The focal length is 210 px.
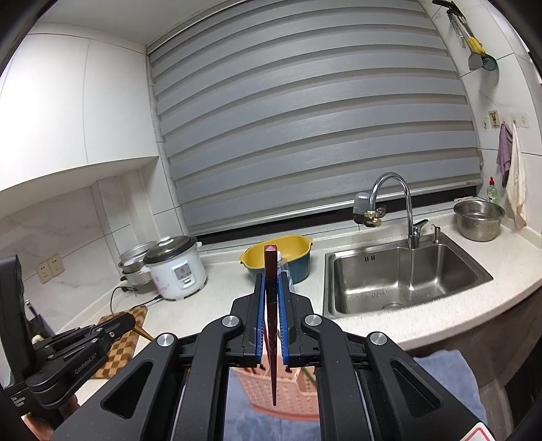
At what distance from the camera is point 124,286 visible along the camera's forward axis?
0.993m

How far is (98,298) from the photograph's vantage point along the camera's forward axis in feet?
2.720

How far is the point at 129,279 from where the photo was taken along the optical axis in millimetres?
862

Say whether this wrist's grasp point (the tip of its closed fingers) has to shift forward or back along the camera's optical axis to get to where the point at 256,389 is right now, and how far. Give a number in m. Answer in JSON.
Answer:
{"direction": "forward", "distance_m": 0.192}

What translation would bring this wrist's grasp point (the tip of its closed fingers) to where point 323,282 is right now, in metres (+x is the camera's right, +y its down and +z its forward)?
(0.179, 0.153, 0.579)

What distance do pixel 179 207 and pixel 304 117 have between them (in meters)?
0.821

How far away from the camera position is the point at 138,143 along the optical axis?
849 mm

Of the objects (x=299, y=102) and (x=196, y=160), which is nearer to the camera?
(x=299, y=102)

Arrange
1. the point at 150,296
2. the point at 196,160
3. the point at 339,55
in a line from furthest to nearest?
1. the point at 196,160
2. the point at 150,296
3. the point at 339,55

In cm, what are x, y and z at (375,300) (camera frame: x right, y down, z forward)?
(44.0, 30.9, 78.7)

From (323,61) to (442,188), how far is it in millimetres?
820

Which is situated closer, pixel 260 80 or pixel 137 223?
pixel 260 80

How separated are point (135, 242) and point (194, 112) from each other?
0.826 metres

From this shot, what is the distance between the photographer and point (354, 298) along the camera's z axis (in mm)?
830

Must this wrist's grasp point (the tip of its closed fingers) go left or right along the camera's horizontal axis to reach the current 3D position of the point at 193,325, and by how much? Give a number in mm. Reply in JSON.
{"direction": "left", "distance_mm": 269}

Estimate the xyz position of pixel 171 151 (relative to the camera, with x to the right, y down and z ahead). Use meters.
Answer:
(-0.566, -0.431, 1.025)

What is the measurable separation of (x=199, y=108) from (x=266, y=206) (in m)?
0.632

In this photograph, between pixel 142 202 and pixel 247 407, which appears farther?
pixel 142 202

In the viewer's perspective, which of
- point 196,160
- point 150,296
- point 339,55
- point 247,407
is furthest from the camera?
point 196,160

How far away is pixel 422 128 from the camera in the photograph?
70.3 cm

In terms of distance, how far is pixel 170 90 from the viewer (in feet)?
2.972

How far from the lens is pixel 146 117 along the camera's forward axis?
89.2 centimetres

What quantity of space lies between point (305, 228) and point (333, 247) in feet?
0.578

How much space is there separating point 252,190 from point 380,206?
0.622 meters

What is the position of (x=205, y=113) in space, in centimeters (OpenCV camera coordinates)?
(-34.0, -58.4, 91.5)

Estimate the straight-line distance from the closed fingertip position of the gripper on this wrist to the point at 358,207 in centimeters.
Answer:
62.5

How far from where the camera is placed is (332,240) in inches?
36.53
